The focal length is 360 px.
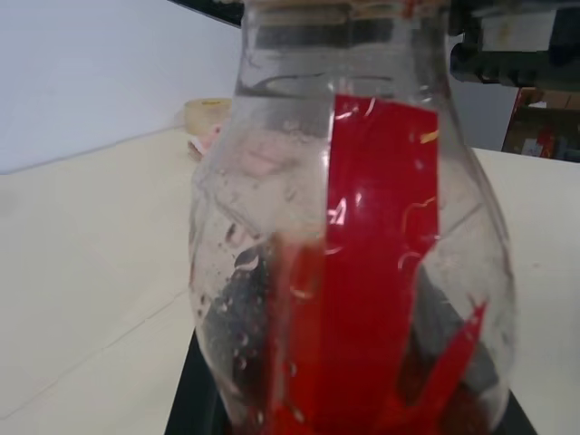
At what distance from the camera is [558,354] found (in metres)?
0.23

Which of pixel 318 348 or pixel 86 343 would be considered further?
pixel 86 343

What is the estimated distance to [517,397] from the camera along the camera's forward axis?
0.656 ft

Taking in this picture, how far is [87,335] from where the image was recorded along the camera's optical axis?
24.2 centimetres

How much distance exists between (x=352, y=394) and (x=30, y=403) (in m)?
0.22

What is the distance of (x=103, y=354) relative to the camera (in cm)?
22.8

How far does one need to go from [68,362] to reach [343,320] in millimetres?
230

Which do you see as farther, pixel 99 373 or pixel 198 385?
pixel 99 373

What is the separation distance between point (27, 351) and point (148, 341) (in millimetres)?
77

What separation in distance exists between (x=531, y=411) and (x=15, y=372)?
0.994 feet

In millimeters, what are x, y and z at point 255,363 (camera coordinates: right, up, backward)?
(-6, -27, -66)

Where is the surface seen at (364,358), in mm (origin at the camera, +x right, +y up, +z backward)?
(13, -24, -62)

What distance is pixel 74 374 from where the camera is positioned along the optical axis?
215 mm

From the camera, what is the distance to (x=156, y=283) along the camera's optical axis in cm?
28.9

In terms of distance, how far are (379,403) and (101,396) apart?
0.658 feet

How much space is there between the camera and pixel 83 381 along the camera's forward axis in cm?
21.1

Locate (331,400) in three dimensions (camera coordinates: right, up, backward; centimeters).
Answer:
(0.7, -3.1, -6.1)

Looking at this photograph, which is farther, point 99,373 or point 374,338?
point 99,373

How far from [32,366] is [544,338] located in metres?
0.33

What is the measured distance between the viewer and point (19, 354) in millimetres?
228

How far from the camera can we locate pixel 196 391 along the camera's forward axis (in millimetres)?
66
